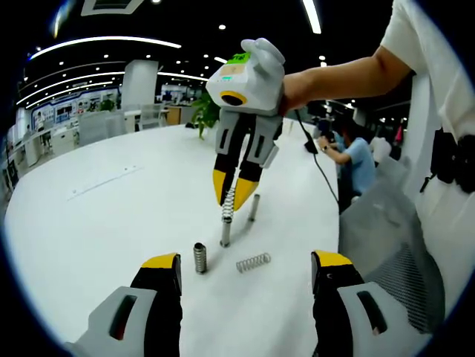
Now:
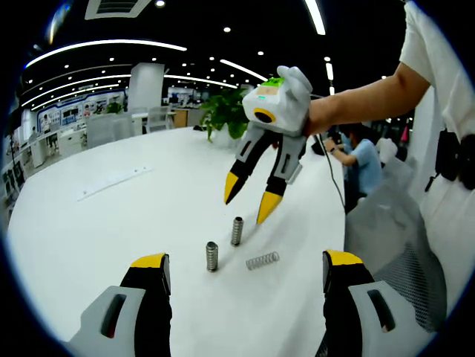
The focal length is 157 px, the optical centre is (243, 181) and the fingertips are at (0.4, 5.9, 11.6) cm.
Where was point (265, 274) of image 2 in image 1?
[256, 276]
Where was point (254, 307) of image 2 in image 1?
[246, 310]
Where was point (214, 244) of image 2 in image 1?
[202, 245]
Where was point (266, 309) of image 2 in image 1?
[257, 313]
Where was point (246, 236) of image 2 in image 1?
[235, 237]
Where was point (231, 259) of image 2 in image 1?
[221, 261]
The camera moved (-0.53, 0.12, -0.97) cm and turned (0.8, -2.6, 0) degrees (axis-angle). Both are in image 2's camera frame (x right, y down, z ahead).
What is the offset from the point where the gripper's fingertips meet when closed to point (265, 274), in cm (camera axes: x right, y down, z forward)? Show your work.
In image 1: (256, 276)
Lens distortion: too large to triangulate
Estimated depth ≈ 20.9 cm
Right of the camera ≈ 3.4 cm
Down from the camera ≈ 14.2 cm
Offset = (right, down, depth) − fingertips = (3.4, 14.2, 20.9) − (0.4, 5.9, 11.6) = (3.0, 8.3, 9.3) cm
Would closing now pinch that exact spot? no
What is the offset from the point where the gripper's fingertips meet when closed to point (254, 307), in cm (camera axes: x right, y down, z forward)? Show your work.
In image 1: (246, 310)
Lens distortion: too large to triangulate
Estimated depth ≈ 15.8 cm
Right of the camera ≈ 1.4 cm
Down from the camera ≈ 16.6 cm
Offset = (right, down, depth) − fingertips = (1.4, 16.6, 15.8) − (0.4, 5.9, 11.6) = (1.0, 10.7, 4.2) cm
Would closing now pinch that exact spot? no
